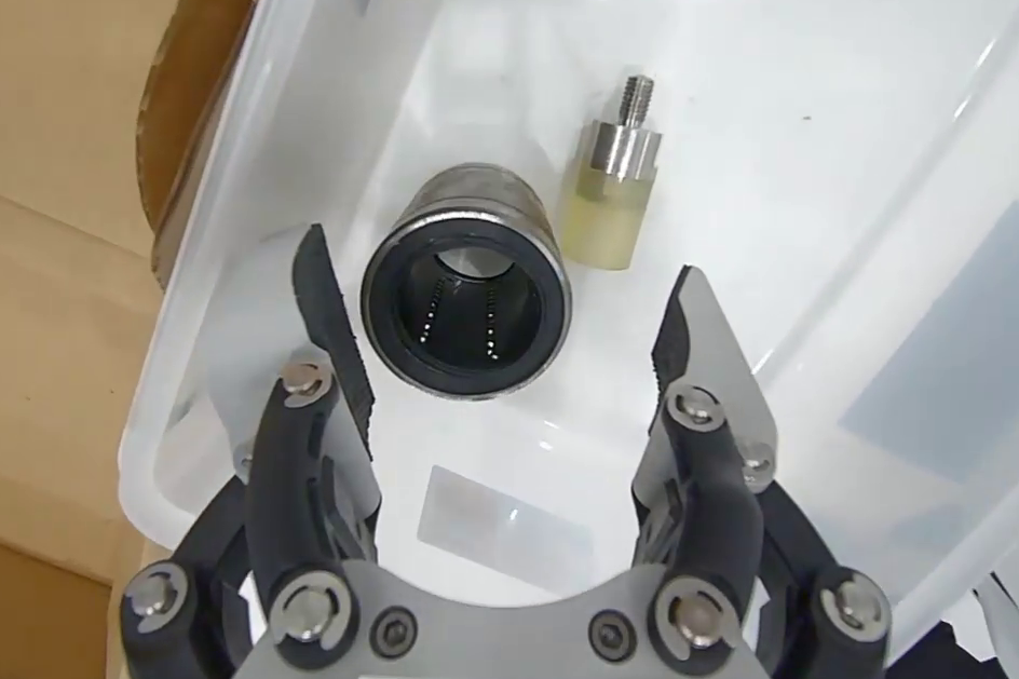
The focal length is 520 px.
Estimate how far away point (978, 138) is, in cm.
17.9
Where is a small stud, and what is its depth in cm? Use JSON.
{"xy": [612, 191], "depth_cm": 16.3}
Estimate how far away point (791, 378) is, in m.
0.213
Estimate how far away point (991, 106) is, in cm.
17.5
